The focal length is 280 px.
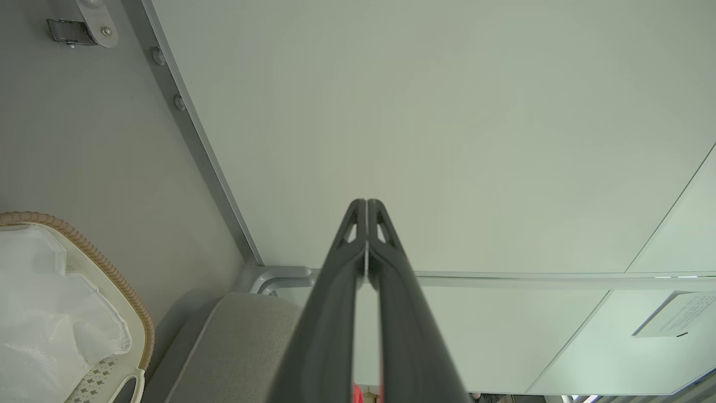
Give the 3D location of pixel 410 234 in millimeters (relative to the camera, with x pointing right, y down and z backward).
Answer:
(150, 117, -786)

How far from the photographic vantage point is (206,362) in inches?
20.22

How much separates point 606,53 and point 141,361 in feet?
2.976

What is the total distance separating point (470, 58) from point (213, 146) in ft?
1.957

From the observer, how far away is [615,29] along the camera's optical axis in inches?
17.07

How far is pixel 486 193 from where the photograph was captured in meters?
0.672

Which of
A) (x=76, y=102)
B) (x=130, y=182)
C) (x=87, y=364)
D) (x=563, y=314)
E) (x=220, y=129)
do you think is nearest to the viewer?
(x=87, y=364)

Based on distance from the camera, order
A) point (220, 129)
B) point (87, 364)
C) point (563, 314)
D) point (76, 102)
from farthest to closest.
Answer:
point (563, 314) → point (220, 129) → point (76, 102) → point (87, 364)

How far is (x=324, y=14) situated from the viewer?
1.540ft

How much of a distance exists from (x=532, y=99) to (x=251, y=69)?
0.556 meters

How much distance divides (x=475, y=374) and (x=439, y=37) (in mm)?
1485

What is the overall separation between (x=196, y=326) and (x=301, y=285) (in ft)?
1.352

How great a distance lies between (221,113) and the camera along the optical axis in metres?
0.600

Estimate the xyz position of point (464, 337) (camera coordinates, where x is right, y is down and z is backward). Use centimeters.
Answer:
(42.7, 58.7, -109.6)

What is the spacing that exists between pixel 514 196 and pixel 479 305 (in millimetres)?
486

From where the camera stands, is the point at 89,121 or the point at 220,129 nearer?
the point at 89,121

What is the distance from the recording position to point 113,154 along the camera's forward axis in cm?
49.0

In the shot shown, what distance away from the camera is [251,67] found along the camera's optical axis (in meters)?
0.534

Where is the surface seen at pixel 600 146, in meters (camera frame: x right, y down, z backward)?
(0.517, -0.100, -0.566)

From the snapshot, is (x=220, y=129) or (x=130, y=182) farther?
(x=220, y=129)

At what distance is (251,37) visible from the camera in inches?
19.70

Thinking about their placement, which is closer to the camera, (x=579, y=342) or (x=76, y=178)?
(x=76, y=178)

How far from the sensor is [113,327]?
14.99 inches
